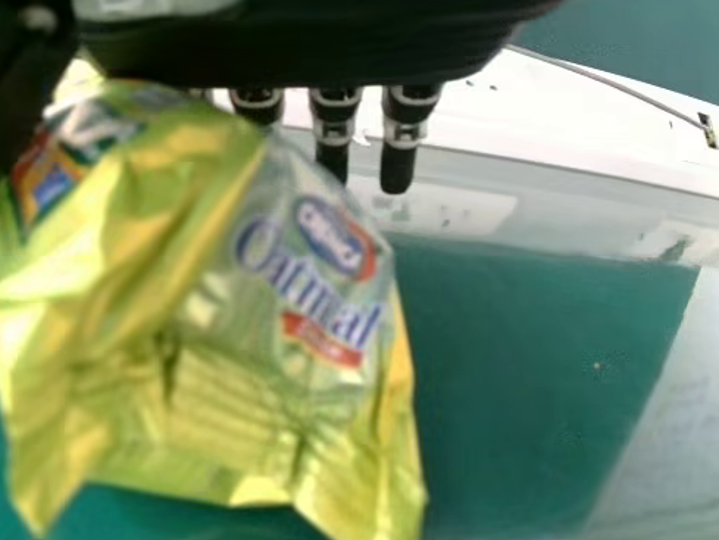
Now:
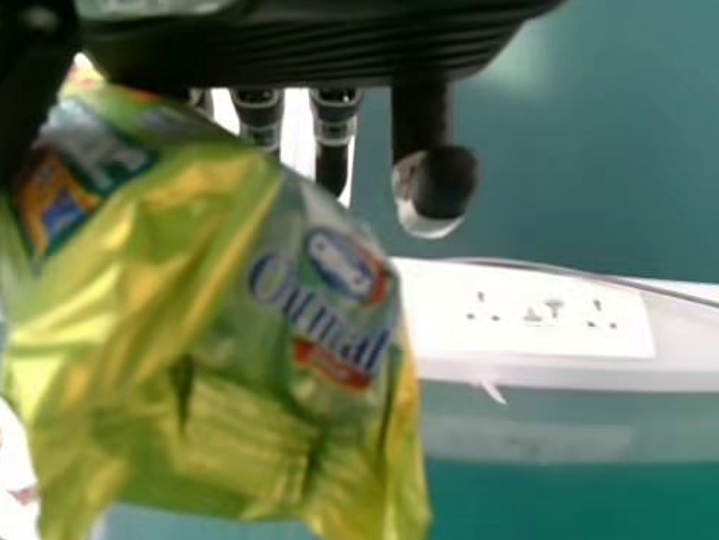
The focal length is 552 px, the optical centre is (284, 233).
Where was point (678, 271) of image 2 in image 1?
[570, 51]
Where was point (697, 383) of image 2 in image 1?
[582, 160]
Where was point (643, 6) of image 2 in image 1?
out of view
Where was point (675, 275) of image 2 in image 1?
[566, 55]
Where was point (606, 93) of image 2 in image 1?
out of view
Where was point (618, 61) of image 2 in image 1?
out of view
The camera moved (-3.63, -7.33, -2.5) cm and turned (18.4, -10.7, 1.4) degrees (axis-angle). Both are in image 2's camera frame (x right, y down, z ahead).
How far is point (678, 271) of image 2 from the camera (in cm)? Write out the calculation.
In image 1: (570, 51)
Lens distortion: too large to triangulate
Estimated depth: about 49.5 cm
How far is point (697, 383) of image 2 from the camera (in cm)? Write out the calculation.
In image 1: (582, 160)
Lens distortion: too large to triangulate
Estimated depth: about 41.3 cm
